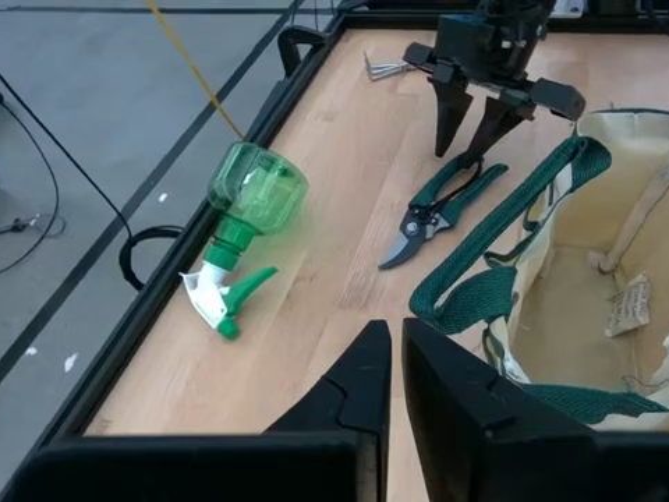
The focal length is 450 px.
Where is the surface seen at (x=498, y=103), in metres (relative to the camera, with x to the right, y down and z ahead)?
(0.148, -0.132, 0.402)

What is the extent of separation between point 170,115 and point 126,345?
2.098 metres

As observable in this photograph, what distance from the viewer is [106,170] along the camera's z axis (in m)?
2.058

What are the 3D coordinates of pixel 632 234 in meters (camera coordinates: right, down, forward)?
(0.217, -0.012, 0.320)

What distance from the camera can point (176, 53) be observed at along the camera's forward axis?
2.652 meters

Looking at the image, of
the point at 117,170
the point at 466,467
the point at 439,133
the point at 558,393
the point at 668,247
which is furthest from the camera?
the point at 117,170

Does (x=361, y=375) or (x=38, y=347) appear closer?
(x=361, y=375)

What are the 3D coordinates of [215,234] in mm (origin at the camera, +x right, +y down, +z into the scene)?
(-109, -15, 418)

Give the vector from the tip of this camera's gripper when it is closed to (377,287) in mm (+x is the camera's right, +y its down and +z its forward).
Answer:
(25, 13, 295)

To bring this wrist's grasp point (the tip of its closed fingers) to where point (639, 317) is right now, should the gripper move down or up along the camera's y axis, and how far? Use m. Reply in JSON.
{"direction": "down", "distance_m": 0.027}

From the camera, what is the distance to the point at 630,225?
0.316m

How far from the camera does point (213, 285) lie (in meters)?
0.412

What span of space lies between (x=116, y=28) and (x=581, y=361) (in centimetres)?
350.5

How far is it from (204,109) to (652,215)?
87.14 inches

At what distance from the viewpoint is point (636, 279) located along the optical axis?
12.83 inches

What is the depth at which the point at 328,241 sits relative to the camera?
0.446 m

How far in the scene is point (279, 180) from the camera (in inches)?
16.96

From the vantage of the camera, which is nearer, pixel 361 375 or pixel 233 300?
pixel 361 375

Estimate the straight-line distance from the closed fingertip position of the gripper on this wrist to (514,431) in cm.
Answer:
5.4

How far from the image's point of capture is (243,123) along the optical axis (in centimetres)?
209.7

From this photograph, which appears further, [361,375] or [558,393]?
[558,393]

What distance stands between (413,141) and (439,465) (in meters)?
0.471

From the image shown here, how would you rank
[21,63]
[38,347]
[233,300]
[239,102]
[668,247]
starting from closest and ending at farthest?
[668,247] < [233,300] < [38,347] < [239,102] < [21,63]

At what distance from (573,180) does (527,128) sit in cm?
25.9

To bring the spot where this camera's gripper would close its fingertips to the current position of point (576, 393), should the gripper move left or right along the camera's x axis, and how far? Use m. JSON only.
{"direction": "right", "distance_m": 0.086}

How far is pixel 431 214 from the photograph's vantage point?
0.429m

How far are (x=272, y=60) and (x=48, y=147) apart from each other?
47.46 inches
